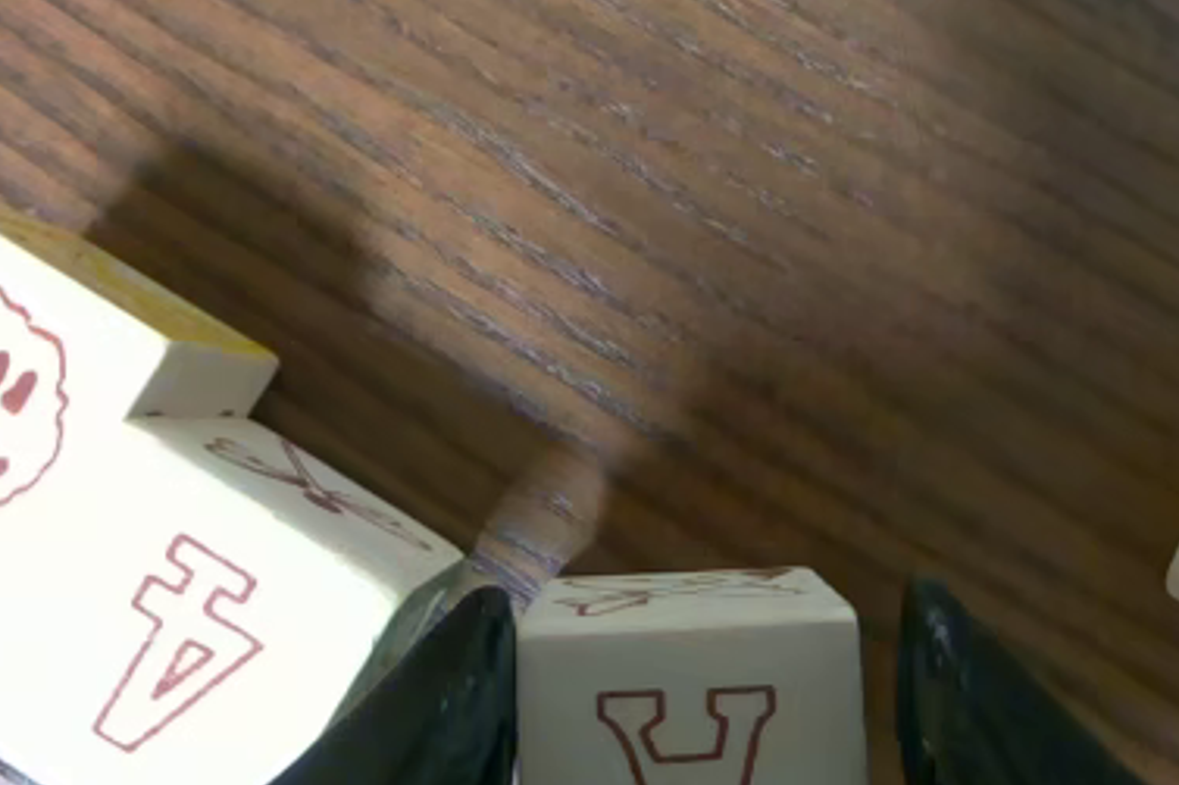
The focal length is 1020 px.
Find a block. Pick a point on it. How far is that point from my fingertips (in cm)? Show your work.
Where the fingertips would meet: at (686, 672), depth ~ 9.5 cm
Block: at (686, 667), depth ~ 8.4 cm
Forward = object depth - fingertip depth = 8.4 - 9.5 = -1.1 cm
Right of the fingertips ~ 0.0 cm
Down from the fingertips ~ -0.4 cm
Distance = sqrt(forward**2 + right**2 + down**2) = sqrt((-1.1)**2 + 0.0**2 + (-0.4)**2) = 1.2 cm
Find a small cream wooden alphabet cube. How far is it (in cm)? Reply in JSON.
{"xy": [151, 680], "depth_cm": 8.4}
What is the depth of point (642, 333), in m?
0.121
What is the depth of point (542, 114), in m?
0.124
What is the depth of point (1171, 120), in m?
0.126
